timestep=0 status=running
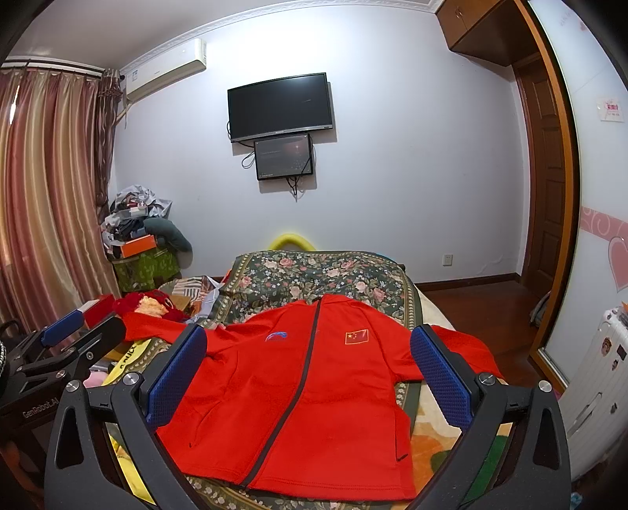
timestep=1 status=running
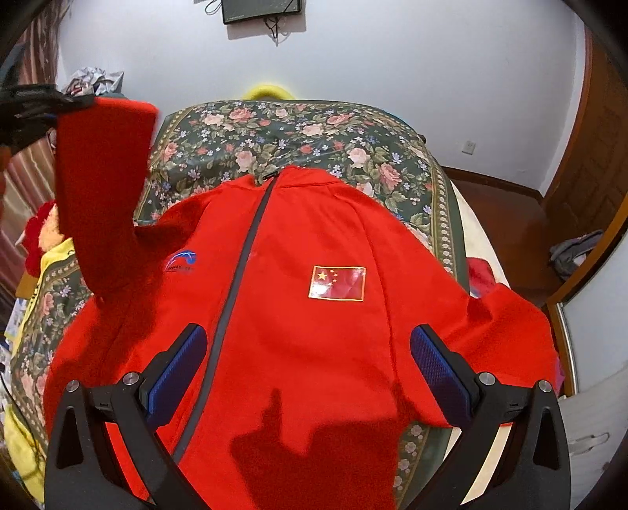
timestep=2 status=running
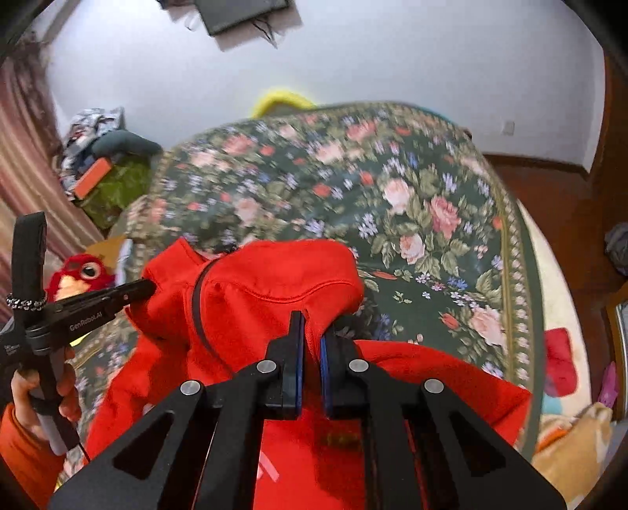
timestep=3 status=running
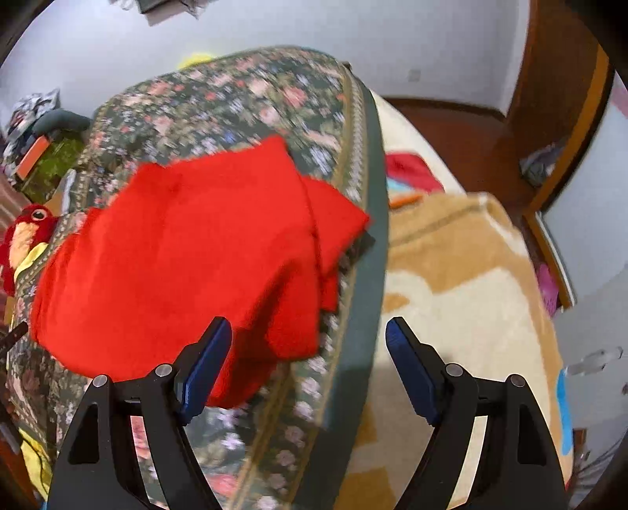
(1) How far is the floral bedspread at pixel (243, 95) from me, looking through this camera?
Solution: around 0.3 m
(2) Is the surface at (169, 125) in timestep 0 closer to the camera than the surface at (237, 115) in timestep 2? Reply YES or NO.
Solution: NO
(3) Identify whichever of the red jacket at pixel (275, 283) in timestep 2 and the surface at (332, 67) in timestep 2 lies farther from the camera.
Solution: the surface at (332, 67) in timestep 2
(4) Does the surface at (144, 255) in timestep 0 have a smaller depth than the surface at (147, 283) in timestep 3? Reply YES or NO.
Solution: NO
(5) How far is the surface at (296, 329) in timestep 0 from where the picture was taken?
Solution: around 0.6 m
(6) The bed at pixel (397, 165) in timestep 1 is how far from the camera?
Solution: around 0.4 m
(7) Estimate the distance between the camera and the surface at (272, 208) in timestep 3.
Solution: around 0.2 m
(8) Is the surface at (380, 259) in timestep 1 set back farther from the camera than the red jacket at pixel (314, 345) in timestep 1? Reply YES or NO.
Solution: YES
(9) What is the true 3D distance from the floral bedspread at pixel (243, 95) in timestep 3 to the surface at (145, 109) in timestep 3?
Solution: around 0.3 m
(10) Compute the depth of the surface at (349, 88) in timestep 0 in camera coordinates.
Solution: around 1.3 m
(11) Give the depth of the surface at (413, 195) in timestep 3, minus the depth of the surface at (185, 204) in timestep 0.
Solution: -1.5 m
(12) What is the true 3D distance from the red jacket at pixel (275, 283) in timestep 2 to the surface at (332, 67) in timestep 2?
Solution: around 1.1 m
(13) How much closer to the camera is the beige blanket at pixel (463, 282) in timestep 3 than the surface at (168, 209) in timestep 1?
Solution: 0.2 m
